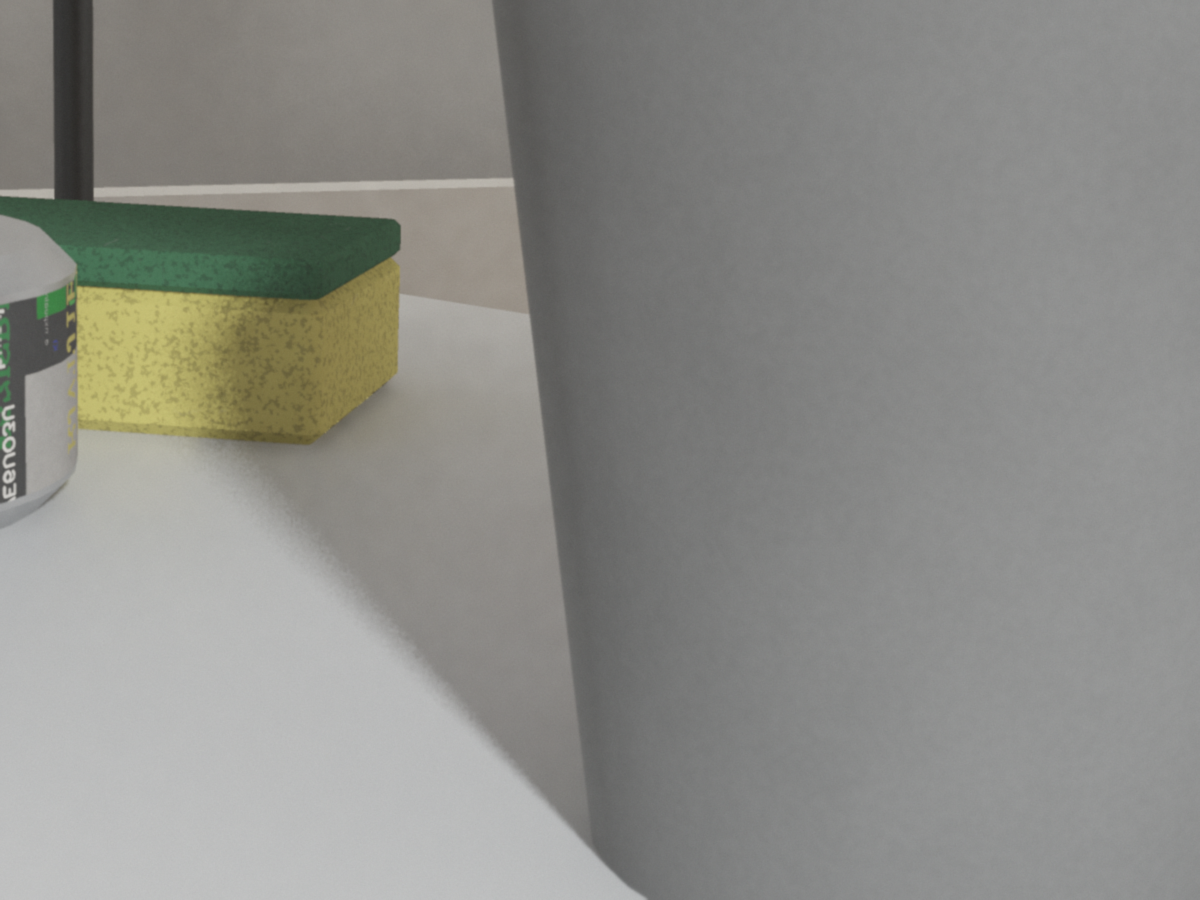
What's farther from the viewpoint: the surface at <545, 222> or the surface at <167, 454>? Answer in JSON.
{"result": "surface at <167, 454>"}
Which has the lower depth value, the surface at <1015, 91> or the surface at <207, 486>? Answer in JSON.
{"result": "surface at <1015, 91>"}
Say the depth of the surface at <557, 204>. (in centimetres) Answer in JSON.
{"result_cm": 18.2}
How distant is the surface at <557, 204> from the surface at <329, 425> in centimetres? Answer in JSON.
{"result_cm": 18.3}
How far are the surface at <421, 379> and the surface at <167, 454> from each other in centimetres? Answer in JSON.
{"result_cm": 7.4}
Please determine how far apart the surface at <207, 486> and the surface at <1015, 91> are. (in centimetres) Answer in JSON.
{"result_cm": 19.2}
